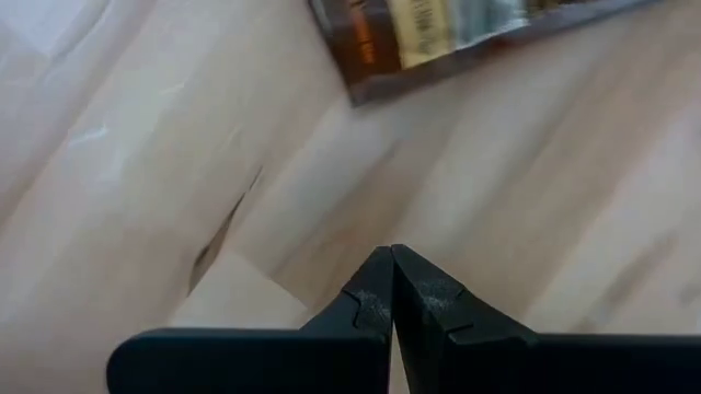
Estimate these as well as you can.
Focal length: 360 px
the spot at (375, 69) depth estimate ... 117 mm
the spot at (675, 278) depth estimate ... 115 mm
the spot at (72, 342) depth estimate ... 122 mm
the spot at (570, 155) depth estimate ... 116 mm
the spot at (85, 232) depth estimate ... 122 mm
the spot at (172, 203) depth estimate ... 120 mm
